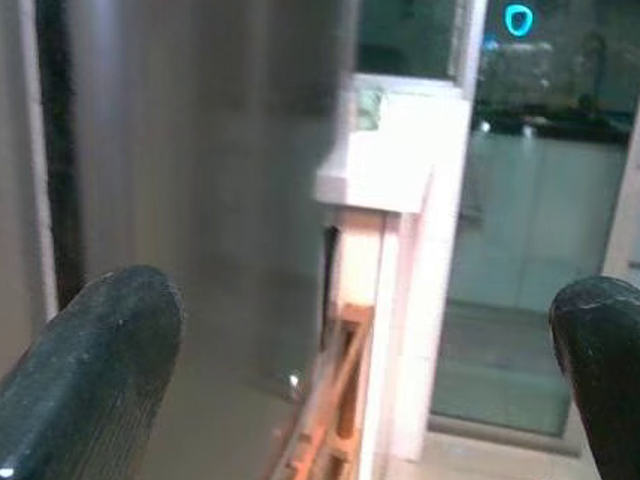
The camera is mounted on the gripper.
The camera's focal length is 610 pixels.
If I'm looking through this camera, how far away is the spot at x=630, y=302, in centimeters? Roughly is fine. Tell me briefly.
Around 8 centimetres.

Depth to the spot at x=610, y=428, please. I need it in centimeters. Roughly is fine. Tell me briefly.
It's 8 centimetres away.

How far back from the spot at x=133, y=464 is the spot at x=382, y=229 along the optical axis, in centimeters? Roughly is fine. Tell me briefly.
About 64 centimetres.

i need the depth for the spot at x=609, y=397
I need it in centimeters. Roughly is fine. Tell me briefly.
The spot at x=609, y=397 sits about 8 centimetres away.

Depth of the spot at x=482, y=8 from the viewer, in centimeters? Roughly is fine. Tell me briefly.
115 centimetres, roughly.

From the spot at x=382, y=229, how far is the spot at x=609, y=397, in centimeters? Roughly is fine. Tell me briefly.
About 64 centimetres, straight-line.

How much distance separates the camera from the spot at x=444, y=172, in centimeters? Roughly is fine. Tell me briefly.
Estimated at 114 centimetres.

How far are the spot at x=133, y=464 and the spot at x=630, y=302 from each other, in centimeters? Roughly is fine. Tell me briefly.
7 centimetres or so.

